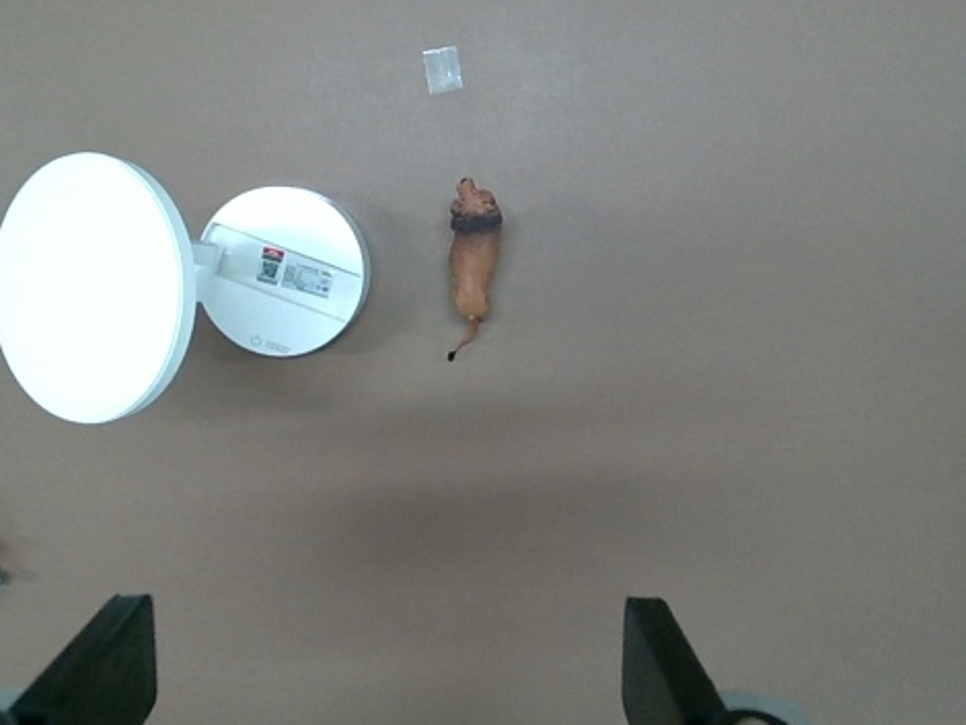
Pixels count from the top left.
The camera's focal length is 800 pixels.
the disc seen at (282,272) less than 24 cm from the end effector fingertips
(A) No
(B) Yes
(A)
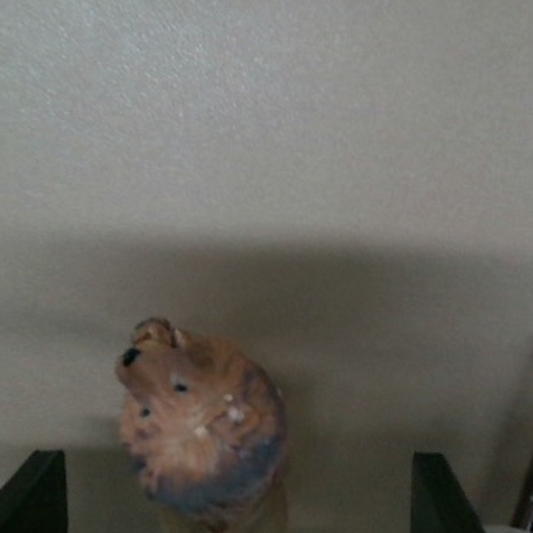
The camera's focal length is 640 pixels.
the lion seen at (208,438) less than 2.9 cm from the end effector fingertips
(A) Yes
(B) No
(B)
